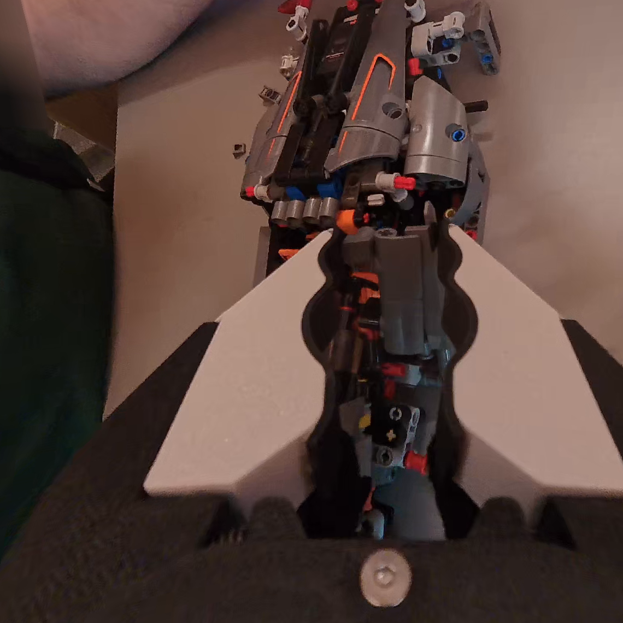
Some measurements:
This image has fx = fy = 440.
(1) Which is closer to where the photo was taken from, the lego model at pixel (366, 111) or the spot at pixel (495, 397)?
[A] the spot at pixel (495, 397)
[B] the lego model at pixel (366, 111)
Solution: [A]
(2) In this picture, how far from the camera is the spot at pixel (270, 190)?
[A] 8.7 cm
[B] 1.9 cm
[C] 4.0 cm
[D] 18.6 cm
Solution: [D]
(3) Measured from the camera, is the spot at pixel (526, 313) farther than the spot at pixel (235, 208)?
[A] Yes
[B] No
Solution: [B]
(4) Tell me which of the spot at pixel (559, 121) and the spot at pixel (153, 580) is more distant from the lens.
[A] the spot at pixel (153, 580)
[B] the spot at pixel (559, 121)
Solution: [B]
